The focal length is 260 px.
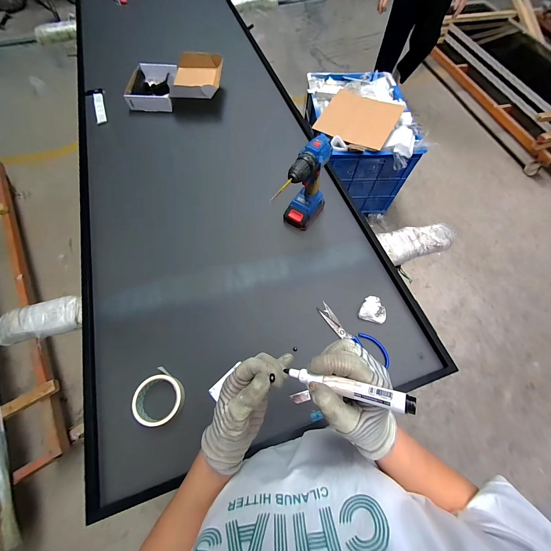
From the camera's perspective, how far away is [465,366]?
58.45 inches

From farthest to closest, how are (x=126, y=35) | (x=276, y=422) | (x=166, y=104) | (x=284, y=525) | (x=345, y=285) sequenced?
(x=126, y=35), (x=166, y=104), (x=276, y=422), (x=345, y=285), (x=284, y=525)

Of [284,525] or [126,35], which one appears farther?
[126,35]

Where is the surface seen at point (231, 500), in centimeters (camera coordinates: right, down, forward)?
(-4.8, 24.7, 28.3)

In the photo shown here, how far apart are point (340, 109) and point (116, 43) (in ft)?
3.899

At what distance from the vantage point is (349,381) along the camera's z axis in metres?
0.243

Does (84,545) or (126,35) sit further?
(126,35)

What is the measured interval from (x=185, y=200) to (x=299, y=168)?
67.1 cm

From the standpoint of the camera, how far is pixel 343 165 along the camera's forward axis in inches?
58.41

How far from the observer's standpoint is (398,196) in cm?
204.6

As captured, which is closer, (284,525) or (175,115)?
(284,525)

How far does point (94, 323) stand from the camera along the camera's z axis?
608mm

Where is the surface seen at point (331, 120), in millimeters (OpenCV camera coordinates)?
(337, -936, 1551)

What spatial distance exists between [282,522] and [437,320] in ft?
5.532

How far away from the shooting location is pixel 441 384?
1.425 meters

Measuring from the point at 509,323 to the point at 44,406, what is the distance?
251.6 centimetres

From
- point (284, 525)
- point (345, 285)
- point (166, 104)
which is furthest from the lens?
point (166, 104)

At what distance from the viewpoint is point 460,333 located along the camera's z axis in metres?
1.562

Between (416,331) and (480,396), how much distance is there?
1.233 meters

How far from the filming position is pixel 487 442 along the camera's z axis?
4.347 ft

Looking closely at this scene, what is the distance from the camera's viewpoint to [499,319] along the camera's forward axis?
63.60 inches

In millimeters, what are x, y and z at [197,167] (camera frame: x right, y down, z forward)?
(-325, -448, 1068)

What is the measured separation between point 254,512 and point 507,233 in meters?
2.402
